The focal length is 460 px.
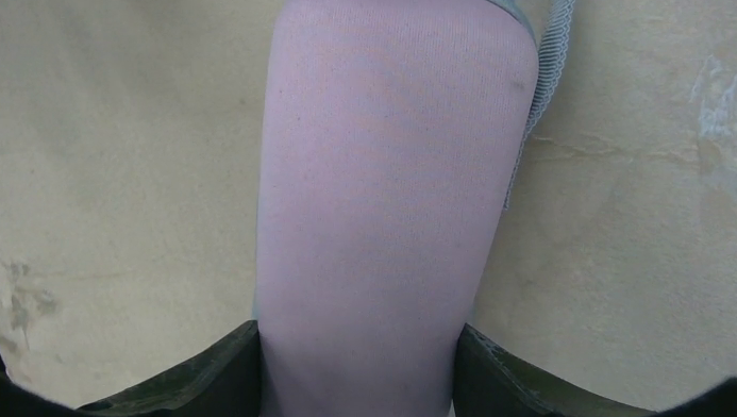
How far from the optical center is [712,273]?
0.494 feet

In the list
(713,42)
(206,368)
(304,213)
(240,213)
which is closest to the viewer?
(206,368)

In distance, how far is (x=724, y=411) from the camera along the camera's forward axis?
1.52 inches

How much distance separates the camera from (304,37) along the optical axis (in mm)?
110

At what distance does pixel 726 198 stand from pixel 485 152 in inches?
3.61

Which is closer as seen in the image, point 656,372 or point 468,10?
point 468,10

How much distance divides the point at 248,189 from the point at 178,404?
13.0 centimetres

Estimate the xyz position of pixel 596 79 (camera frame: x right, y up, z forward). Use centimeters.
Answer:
(7.5, 4.2, 15.1)

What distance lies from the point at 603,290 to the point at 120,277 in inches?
8.33

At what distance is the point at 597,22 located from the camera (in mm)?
148

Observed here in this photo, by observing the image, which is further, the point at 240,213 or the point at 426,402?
the point at 240,213

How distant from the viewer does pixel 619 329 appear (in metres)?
0.162

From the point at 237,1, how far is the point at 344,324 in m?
0.136

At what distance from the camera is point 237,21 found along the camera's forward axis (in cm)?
18.3

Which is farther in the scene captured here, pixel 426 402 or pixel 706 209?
pixel 706 209

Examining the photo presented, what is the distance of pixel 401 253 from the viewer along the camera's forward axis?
116 millimetres

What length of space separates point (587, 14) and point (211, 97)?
0.145 metres

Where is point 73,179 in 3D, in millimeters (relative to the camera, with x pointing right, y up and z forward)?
(-143, 14, 221)

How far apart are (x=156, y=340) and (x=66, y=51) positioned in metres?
0.142

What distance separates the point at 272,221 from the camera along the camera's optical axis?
4.76 inches

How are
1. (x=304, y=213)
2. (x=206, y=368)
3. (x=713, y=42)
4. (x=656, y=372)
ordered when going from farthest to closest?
(x=656, y=372) > (x=713, y=42) > (x=304, y=213) > (x=206, y=368)

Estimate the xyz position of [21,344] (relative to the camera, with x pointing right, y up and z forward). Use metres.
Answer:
(-0.191, -0.075, 0.251)

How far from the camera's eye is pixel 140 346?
0.226m
